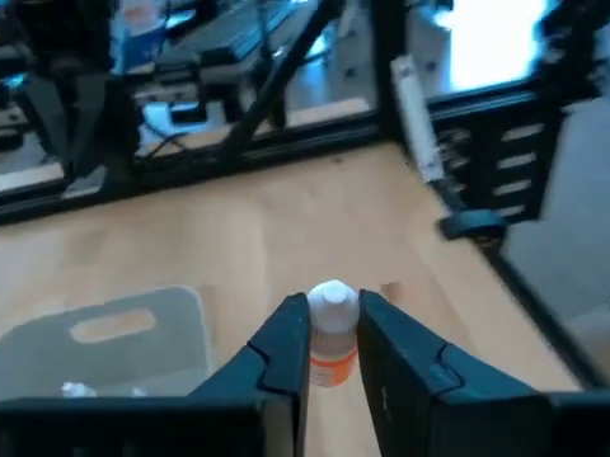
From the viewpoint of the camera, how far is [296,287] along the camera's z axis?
14.27 inches

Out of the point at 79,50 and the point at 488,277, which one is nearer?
the point at 79,50

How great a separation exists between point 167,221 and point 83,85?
0.22 m

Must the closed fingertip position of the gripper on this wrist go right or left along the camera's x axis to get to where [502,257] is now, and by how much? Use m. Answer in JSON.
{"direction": "right", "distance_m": 0.161}

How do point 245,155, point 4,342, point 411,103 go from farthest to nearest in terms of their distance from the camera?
point 245,155, point 411,103, point 4,342

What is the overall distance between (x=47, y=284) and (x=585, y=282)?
140.2cm

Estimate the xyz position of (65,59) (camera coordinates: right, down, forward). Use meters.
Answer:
(-0.173, -0.122, 0.289)

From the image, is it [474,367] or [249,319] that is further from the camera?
[249,319]

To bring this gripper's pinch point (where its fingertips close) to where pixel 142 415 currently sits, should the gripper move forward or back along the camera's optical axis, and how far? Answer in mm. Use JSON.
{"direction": "back", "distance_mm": 76}

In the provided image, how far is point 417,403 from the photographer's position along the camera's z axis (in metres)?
0.06

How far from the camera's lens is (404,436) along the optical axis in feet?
0.23

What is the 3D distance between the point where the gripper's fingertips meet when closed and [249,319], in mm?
243

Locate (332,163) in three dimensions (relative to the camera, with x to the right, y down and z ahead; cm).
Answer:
(3.4, -8.4, 53.0)

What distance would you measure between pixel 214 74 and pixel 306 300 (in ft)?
2.30

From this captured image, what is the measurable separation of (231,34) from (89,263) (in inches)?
21.04

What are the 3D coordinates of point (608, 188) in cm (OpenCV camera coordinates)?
(115.9, -15.3, 160.6)

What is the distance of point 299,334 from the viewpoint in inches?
3.10

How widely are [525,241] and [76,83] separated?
58.58 inches

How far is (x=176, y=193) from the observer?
1.739 ft

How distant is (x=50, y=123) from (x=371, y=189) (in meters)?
0.32

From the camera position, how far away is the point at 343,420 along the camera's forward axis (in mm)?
261

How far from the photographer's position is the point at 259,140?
57.1cm

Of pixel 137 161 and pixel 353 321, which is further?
pixel 137 161

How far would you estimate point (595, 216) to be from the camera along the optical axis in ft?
4.89

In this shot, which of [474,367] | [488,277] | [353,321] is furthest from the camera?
[488,277]

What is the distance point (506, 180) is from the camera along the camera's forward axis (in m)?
0.60

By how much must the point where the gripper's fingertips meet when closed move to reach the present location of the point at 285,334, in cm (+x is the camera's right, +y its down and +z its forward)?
(-1.0, 0.0, -3.1)
